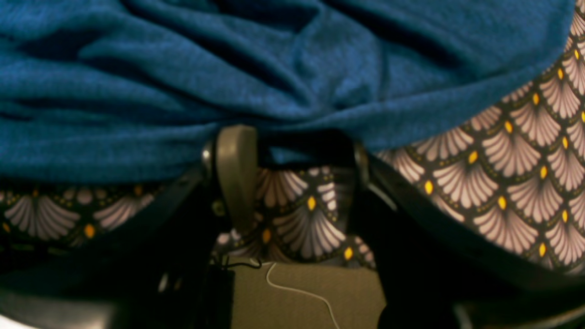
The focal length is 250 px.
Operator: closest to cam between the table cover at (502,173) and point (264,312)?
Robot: The table cover at (502,173).
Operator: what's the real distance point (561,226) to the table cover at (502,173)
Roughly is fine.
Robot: Roughly 4cm.
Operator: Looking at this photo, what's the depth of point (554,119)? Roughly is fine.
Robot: Roughly 13cm.
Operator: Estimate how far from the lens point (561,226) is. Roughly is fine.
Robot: Roughly 12cm.
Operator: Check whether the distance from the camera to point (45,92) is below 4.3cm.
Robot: No.
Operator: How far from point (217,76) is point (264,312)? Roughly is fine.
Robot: Roughly 87cm.
